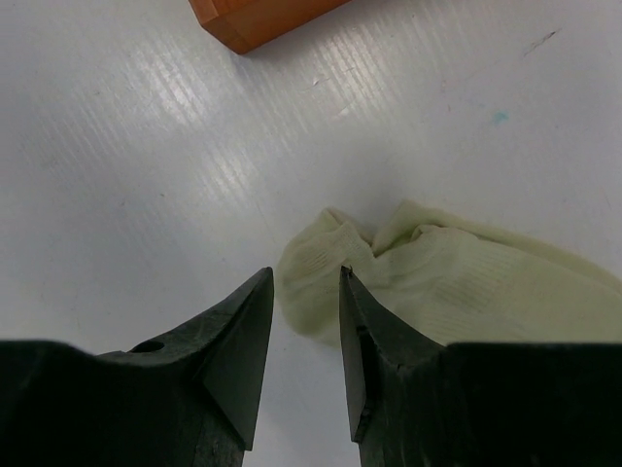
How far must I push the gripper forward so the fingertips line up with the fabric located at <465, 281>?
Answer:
0.4 inches
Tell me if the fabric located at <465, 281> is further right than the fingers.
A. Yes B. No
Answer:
A.
